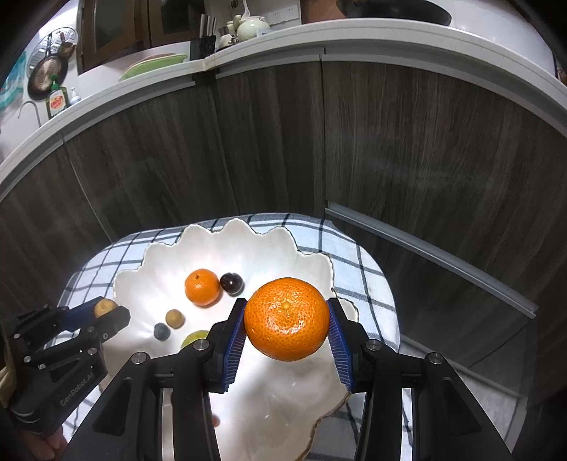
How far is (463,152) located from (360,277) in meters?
0.25

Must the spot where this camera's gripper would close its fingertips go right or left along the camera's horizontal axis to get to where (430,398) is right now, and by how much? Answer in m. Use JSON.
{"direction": "right", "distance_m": 0.046}

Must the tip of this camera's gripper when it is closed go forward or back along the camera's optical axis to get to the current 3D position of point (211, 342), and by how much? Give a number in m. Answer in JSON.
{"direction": "back", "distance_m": 0.051}

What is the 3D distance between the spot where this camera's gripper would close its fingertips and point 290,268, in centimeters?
11.0

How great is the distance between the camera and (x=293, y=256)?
0.772ft

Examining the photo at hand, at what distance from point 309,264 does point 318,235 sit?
11.5cm

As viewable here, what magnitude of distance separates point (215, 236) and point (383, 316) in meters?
0.23

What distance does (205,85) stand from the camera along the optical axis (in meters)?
0.48

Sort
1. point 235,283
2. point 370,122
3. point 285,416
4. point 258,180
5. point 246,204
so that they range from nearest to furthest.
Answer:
point 285,416, point 235,283, point 370,122, point 258,180, point 246,204

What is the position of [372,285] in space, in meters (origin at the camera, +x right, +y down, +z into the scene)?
(0.108, 0.053, 0.258)

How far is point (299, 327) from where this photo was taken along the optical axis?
3.61 inches

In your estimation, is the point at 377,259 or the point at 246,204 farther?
the point at 246,204

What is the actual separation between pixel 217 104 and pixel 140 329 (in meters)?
0.61

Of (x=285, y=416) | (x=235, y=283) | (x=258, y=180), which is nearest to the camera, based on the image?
(x=285, y=416)

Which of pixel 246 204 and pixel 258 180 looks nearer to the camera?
pixel 258 180

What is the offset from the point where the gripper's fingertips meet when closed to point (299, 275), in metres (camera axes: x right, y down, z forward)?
(0.012, -0.003, 0.101)

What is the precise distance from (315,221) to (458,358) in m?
0.60

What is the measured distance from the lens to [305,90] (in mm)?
346

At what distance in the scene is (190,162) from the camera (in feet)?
1.90

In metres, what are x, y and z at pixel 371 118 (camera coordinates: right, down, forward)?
(0.143, -0.211, 0.303)

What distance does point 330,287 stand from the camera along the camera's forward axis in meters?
0.20

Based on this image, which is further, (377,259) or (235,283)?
(377,259)

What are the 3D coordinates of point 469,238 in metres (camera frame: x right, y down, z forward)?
(0.328, -0.010, 0.289)

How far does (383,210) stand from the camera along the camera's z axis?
15.71 inches

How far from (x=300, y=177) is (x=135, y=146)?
44.0cm

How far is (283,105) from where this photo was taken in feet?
1.31

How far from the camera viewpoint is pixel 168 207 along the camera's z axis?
0.59 metres
